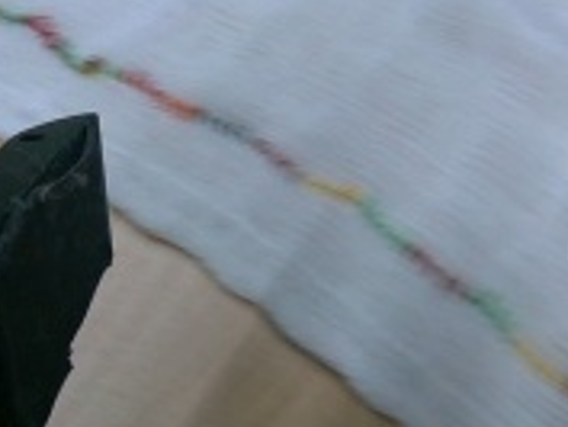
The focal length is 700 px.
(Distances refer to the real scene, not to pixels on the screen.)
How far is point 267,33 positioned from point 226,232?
0.05 metres

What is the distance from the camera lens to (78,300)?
0.09m

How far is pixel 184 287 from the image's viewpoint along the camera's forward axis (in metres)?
0.14

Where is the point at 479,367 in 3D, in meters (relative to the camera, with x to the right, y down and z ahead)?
(0.037, 0.029, 0.131)

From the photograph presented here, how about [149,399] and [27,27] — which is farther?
[27,27]

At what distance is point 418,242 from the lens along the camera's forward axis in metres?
0.14

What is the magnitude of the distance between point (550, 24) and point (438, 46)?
0.03 metres

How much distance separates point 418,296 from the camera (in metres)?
0.14

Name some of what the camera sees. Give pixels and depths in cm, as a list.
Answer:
- hem (293, 168): 14.9 cm

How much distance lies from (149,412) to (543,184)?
3.58 inches

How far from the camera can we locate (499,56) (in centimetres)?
15.6

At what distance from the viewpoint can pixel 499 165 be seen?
146 millimetres

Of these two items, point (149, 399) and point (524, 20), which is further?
point (524, 20)

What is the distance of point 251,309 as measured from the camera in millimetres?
138

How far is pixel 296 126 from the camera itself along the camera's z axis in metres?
0.15

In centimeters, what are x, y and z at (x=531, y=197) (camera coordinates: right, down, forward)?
(5.1, -0.3, 14.3)

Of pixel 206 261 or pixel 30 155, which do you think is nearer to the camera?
pixel 30 155

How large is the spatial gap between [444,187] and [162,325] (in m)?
0.06
